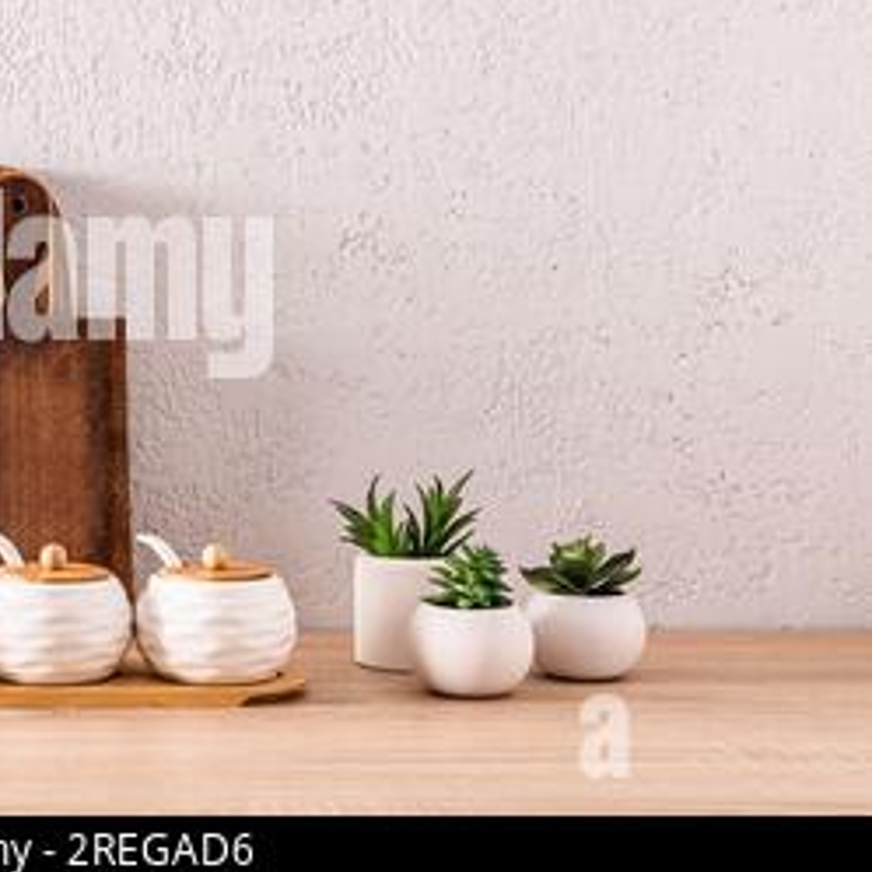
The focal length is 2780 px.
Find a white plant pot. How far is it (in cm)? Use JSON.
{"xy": [471, 649], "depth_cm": 173.9}
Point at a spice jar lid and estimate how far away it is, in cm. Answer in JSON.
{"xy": [218, 569], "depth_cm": 175.3}
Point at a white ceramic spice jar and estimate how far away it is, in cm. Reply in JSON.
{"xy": [50, 618], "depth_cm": 173.2}
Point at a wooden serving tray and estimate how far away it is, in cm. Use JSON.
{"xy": [54, 691], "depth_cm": 173.8}
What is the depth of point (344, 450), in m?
1.988
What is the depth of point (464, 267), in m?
1.985
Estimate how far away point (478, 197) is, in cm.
198.5
